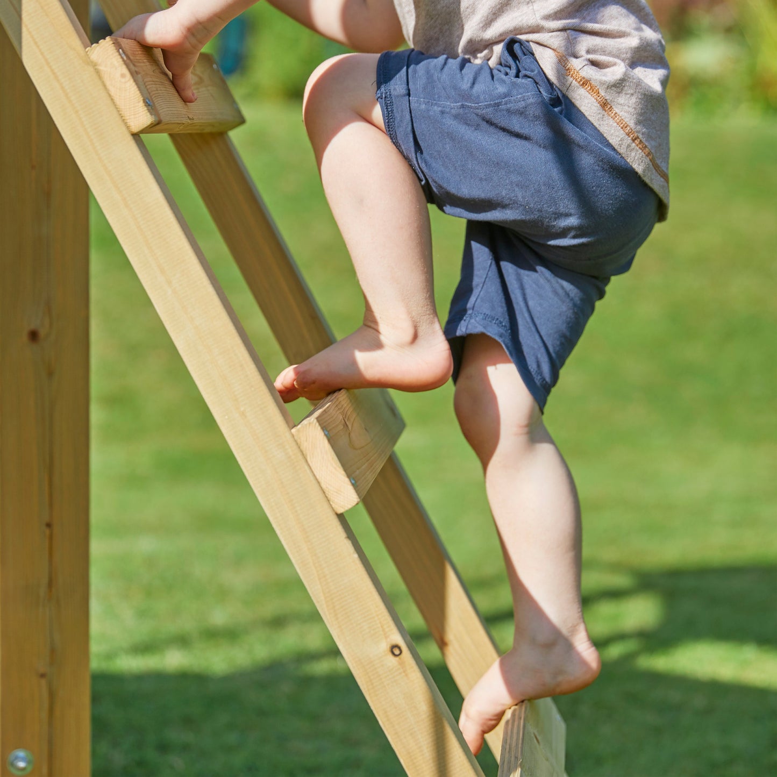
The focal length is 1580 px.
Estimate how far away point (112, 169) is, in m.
1.298
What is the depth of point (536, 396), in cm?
149.5
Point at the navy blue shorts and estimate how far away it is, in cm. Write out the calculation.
Position in the image: (516, 199)
Edges: (454, 59), (578, 339)
Span in the image = sqrt((578 - 454)**2 + (339 - 59)**2) = 306 px
Physical span ~ 27.8 cm
Distance = focal length * physical span / span in the image = 1580 * 27.8 / 306 = 143.5 cm
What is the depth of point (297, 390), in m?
1.437
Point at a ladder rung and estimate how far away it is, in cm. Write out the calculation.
Position in the image: (159, 93)
Edges: (89, 57), (242, 123)
Span in the image = sqrt((242 - 89)**2 + (123 - 57)**2) = 167 px
Physical span ~ 14.2 cm
Distance = focal length * physical span / span in the image = 1580 * 14.2 / 167 = 134.3 cm
